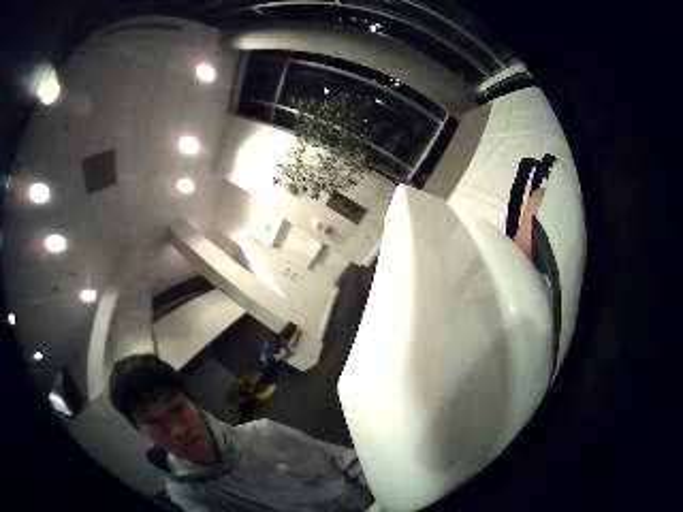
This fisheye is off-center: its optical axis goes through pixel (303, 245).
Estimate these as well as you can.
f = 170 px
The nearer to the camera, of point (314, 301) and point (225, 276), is point (225, 276).
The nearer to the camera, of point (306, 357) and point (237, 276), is point (306, 357).
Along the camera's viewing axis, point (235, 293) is 3.27 m out.
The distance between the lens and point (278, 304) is 3.28 m.
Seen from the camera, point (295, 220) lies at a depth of 3.40 m.
